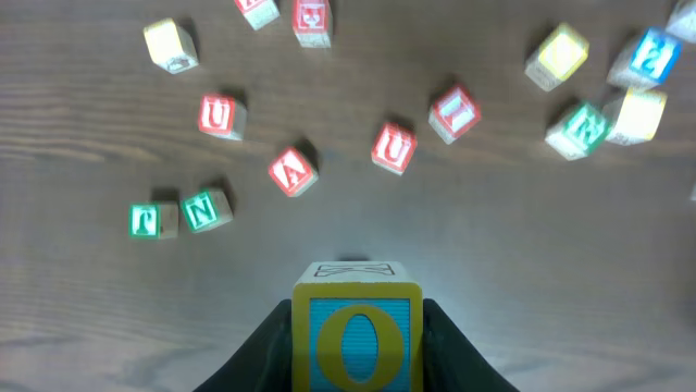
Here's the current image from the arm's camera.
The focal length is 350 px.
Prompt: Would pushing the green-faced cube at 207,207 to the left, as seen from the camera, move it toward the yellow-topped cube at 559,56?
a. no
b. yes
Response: a.

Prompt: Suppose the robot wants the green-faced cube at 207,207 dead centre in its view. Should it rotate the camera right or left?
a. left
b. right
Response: a.

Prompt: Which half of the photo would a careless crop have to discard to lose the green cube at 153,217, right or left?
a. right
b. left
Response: b.

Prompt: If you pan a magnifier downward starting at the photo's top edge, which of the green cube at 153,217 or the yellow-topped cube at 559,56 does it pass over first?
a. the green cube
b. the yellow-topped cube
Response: b.

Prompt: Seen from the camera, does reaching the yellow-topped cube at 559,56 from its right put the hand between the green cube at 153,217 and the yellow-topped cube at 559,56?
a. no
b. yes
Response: a.

